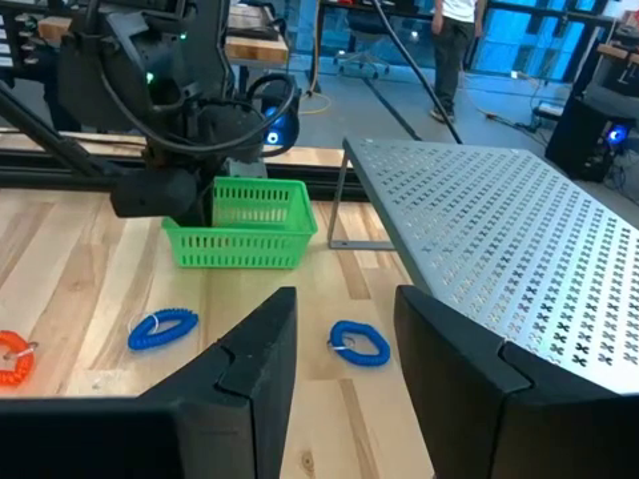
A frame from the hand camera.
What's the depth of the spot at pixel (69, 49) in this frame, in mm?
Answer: About 270 mm
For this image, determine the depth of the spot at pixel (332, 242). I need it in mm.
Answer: About 523 mm
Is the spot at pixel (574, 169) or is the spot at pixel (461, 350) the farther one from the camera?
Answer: The spot at pixel (574, 169)
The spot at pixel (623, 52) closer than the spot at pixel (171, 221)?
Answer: Nope
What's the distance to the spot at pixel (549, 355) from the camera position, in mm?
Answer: About 225 mm
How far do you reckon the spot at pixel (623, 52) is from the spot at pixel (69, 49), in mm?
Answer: About 3741 mm
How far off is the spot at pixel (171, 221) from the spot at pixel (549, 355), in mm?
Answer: About 341 mm
